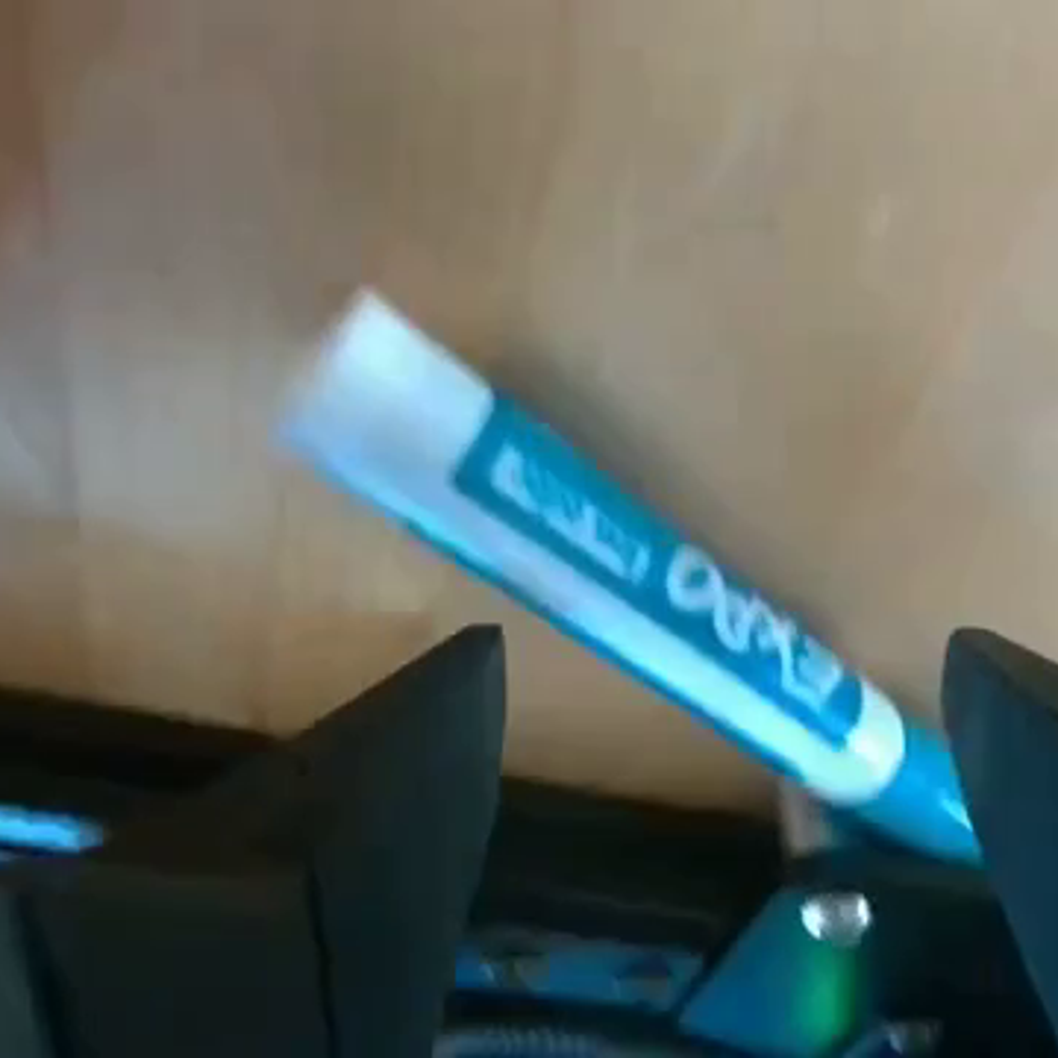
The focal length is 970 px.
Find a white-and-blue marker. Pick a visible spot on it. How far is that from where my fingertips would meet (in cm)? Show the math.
Where the fingertips would meet: pixel (732, 693), depth ≈ 10.9 cm
White-and-blue marker: pixel (598, 589), depth ≈ 10.9 cm
Forward = object depth - fingertip depth = 10.9 - 10.9 = 0.0 cm
Right of the fingertips ≈ -1.5 cm
Down from the fingertips ≈ -1.2 cm
Total distance = √(forward² + right² + down²) = √(0.0² + (-1.5)² + (-1.2)²) = 1.9 cm
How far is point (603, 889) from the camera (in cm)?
14.9
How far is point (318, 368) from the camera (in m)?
0.109
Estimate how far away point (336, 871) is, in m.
0.063
